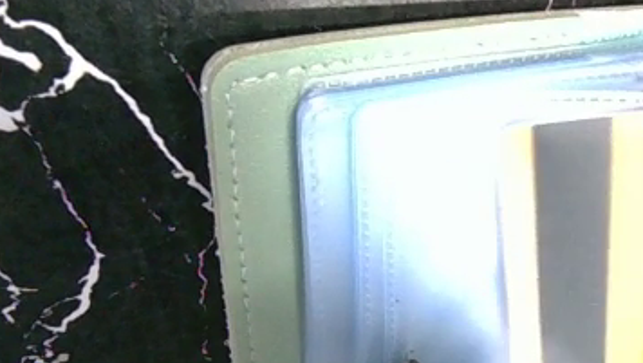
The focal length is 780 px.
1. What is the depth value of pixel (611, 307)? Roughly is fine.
roughly 13 cm
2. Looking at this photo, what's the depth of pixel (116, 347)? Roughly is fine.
roughly 13 cm
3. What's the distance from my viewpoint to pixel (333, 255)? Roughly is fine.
roughly 13 cm
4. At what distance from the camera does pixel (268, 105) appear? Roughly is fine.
roughly 11 cm
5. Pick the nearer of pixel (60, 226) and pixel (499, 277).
pixel (60, 226)
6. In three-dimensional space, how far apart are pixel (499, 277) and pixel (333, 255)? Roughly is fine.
roughly 3 cm
